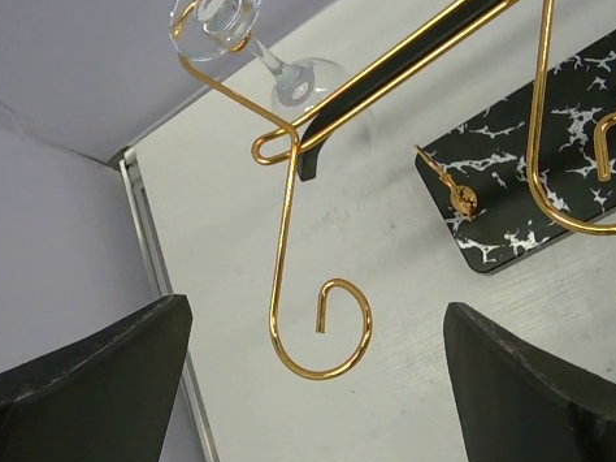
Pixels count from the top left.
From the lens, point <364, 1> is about 593 mm away.
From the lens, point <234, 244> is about 610 mm away.
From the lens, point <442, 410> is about 461 mm away.
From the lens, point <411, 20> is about 559 mm away.
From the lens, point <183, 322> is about 150 mm away.
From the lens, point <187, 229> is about 648 mm away.
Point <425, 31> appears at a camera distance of 252 mm.
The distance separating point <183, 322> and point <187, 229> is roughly 512 mm.
